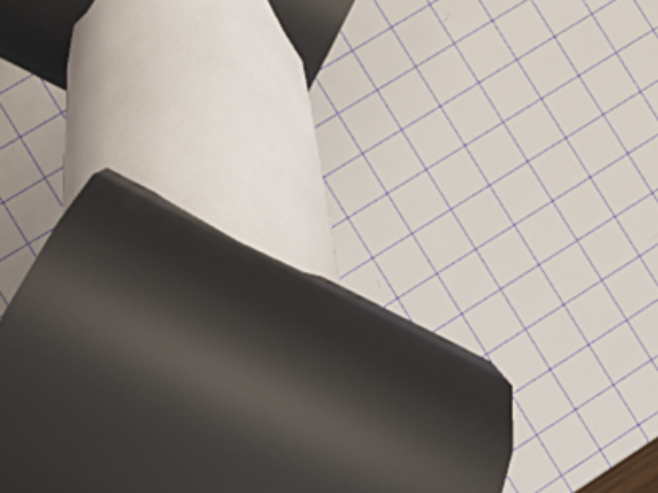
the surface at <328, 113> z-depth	61.1 cm
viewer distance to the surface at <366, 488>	22.7 cm
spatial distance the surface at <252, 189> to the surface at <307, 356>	6.2 cm
